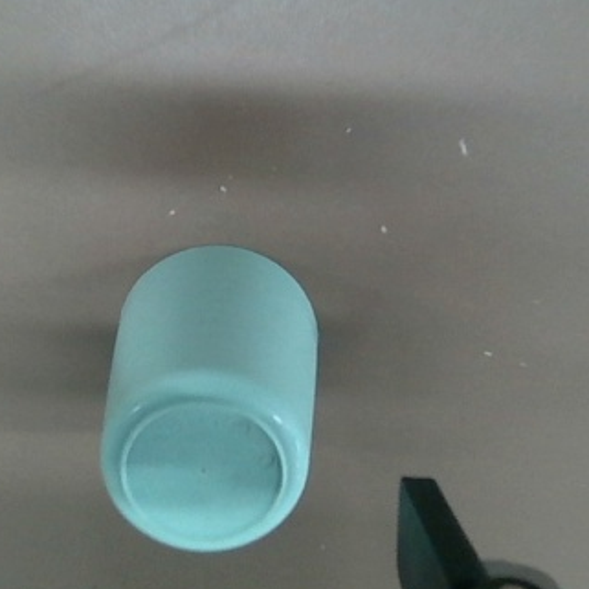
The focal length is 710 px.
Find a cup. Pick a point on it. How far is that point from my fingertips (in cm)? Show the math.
Where the fingertips would meet: at (196, 494), depth ≈ 16.4 cm
Cup: at (211, 399), depth ≈ 18.3 cm
Ahead = object depth - fingertip depth = 18.3 - 16.4 = 1.9 cm
Right of the fingertips ≈ 0.3 cm
Down from the fingertips ≈ -1.8 cm
Total distance = √(ahead² + right² + down²) = √(1.9² + 0.3² + (-1.8)²) = 2.6 cm
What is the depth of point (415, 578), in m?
0.132
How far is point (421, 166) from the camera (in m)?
0.250
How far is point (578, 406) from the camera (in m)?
0.276
